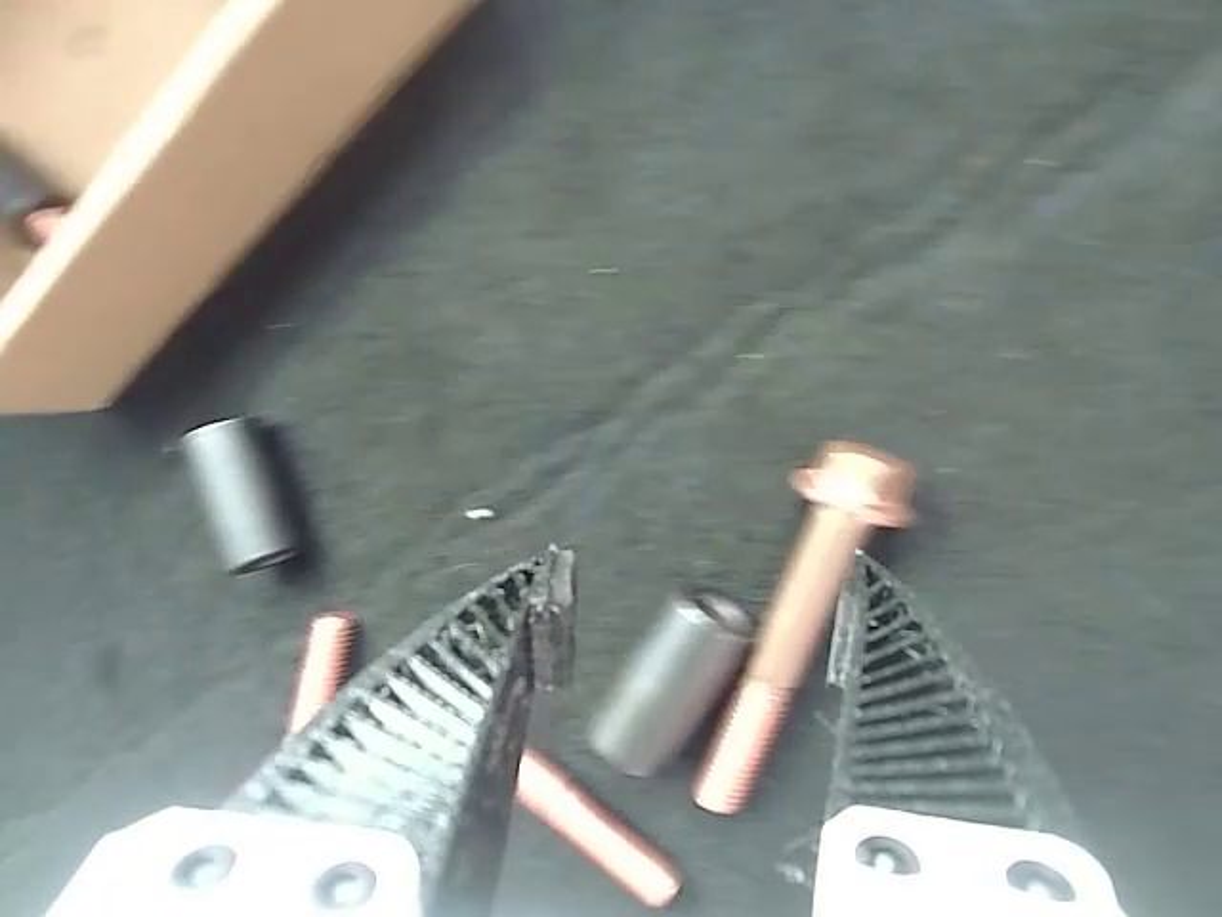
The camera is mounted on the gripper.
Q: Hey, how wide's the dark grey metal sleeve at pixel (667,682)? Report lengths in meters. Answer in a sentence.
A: Side to side, the width of the dark grey metal sleeve at pixel (667,682) is about 0.020 m.
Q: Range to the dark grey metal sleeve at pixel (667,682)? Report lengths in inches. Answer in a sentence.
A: Looking through the camera, the dark grey metal sleeve at pixel (667,682) is about 6.9 in away.
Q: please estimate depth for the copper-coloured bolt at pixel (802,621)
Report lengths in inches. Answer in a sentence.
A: The copper-coloured bolt at pixel (802,621) lies at roughly 6.5 in from the camera.
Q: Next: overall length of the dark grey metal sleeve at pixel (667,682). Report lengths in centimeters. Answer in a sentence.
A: From one end to the other, the dark grey metal sleeve at pixel (667,682) is roughly 4.4 cm.
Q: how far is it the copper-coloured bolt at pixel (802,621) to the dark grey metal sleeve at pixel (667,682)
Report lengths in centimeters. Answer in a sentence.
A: Taking depth into account, the copper-coloured bolt at pixel (802,621) and the dark grey metal sleeve at pixel (667,682) are 3.1 cm apart.
